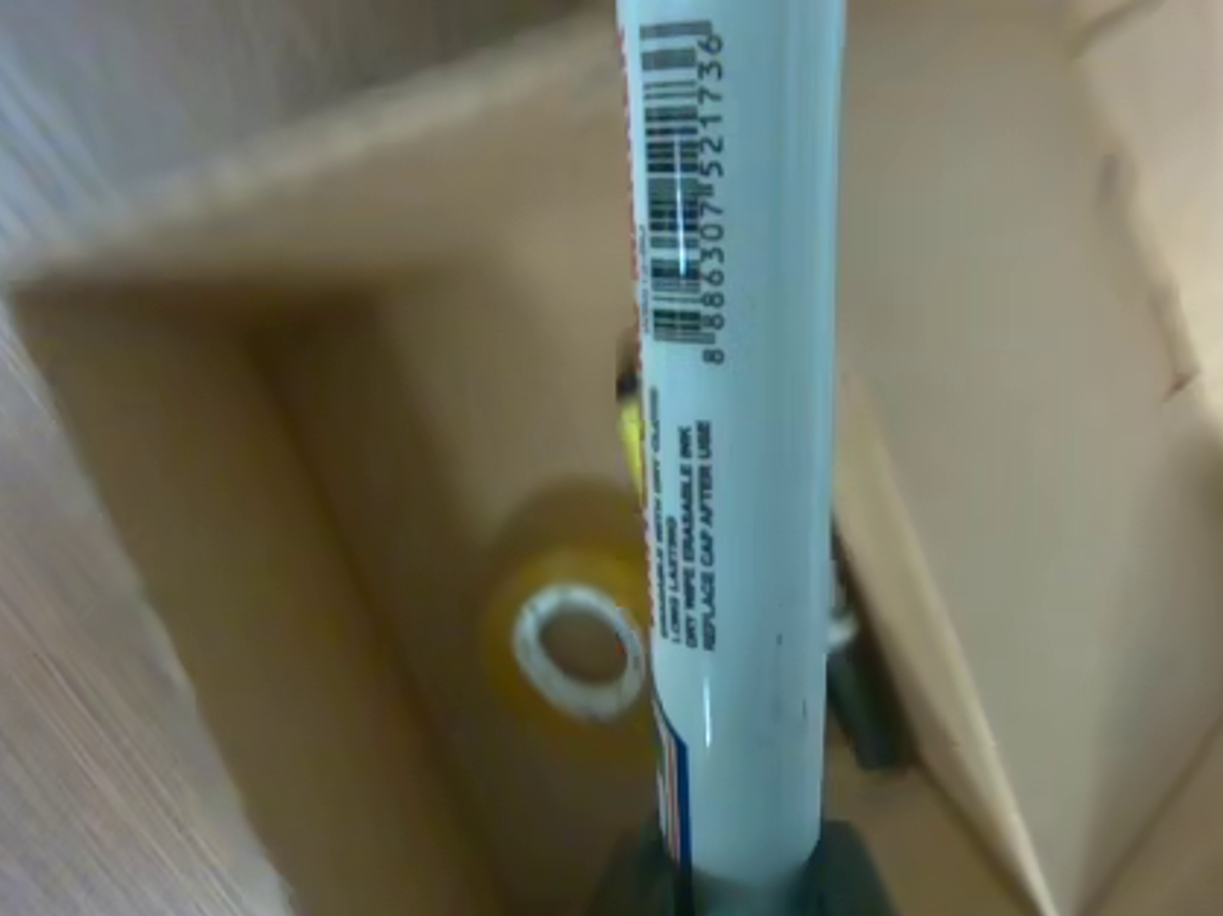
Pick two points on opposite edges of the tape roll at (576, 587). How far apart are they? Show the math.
True size ~ 5.9 cm
Edges: (561, 549), (571, 747)
Apparent size = sqrt((571 - 561)**2 + (747 - 549)**2) = 198 px
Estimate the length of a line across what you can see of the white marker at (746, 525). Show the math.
True size ~ 1.4 cm
Edges: (649, 525), (827, 525)
Apparent size = 827 - 649 = 178 px
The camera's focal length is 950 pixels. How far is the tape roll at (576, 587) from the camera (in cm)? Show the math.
Depth = focal length * true size / apparent size = 950 * 5.9 / 198 = 28.3 cm
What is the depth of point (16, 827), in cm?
26.9
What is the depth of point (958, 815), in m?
0.231
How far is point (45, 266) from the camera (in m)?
0.165
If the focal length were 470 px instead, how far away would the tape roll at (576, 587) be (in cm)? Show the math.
Depth = focal length * true size / apparent size = 470 * 5.9 / 198 = 14.0 cm
